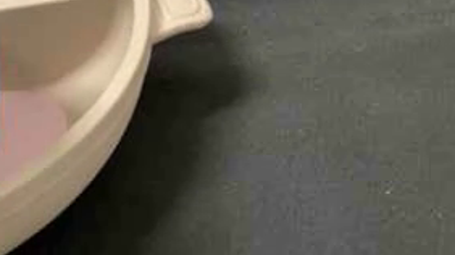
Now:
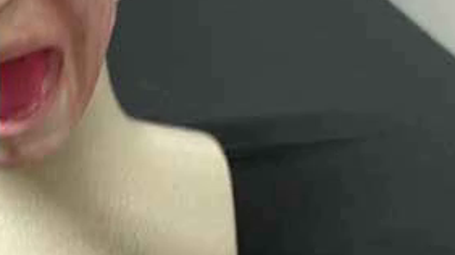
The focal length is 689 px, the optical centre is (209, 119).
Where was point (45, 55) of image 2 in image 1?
out of view
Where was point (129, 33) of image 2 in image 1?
out of view
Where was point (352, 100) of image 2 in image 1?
out of view
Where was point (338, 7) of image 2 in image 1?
out of view
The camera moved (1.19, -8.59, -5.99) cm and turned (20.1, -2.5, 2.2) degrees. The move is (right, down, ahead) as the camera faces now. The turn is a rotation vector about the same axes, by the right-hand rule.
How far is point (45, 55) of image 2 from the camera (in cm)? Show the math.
Same point in image 1: out of view, so can't triangulate
Depth by eye: about 28.3 cm
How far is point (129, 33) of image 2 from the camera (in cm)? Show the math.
Same point in image 1: out of view, so can't triangulate
Depth by eye: about 79.0 cm
